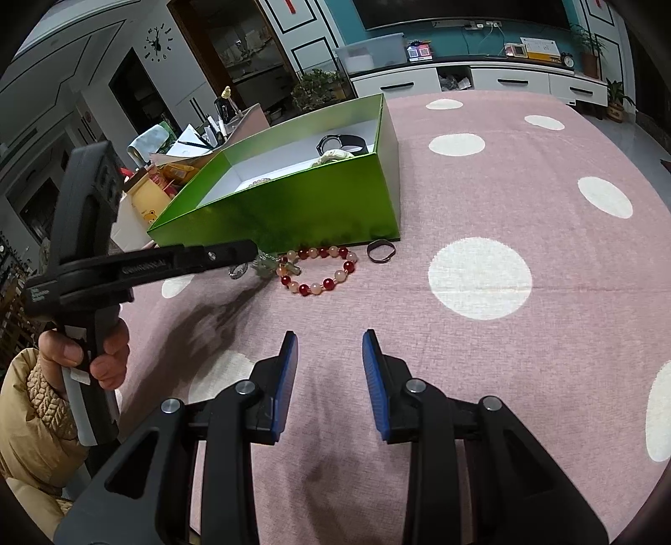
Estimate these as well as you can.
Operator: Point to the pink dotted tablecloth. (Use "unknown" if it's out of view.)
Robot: x=482, y=201
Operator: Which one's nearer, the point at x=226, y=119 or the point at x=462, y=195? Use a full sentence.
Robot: Of the point at x=226, y=119 and the point at x=462, y=195, the camera is closer to the point at x=462, y=195.
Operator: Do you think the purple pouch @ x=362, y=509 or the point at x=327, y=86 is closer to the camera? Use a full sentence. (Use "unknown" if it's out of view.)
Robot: unknown
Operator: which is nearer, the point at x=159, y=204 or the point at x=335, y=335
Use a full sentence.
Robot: Between the point at x=159, y=204 and the point at x=335, y=335, the one that comes first in depth is the point at x=335, y=335.
